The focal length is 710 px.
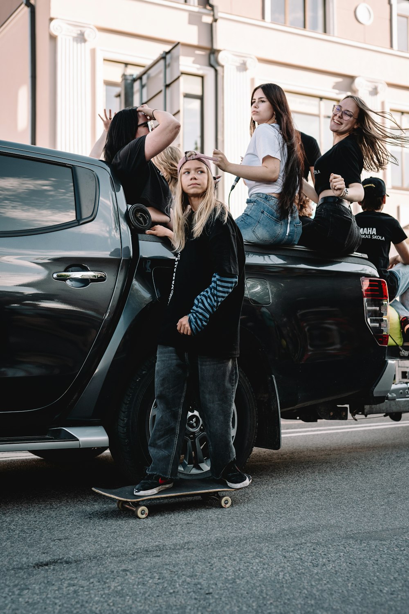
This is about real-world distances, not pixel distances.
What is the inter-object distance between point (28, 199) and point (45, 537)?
160cm

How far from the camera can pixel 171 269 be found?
12.3 ft

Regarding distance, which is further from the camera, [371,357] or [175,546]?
[371,357]

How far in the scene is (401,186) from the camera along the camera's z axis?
19531 millimetres

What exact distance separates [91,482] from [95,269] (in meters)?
1.42

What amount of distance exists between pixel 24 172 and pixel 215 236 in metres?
1.01

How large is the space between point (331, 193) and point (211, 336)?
171 cm

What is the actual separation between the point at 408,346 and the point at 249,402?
5.96 feet

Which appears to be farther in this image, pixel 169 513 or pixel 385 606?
pixel 169 513

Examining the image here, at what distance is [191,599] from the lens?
7.57ft

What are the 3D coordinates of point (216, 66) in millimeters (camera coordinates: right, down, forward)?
(280, -5583, 16594)

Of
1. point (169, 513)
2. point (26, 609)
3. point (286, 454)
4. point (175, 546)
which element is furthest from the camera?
point (286, 454)

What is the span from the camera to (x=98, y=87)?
15367 mm

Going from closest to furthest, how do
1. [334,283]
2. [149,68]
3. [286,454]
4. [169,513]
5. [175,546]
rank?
[175,546] < [169,513] < [334,283] < [286,454] < [149,68]

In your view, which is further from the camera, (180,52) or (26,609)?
(180,52)

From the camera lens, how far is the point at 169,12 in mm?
16078

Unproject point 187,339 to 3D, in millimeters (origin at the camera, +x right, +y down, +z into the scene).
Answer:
(-86, 161, 3533)

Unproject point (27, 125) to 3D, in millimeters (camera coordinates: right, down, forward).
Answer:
(-3937, -4037, 15859)

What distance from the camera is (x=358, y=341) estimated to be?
4371 mm

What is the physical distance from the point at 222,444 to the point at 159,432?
0.35 m

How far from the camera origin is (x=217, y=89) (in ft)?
54.5

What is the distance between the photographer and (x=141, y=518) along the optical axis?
335 centimetres

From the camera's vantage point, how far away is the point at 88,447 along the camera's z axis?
339 cm
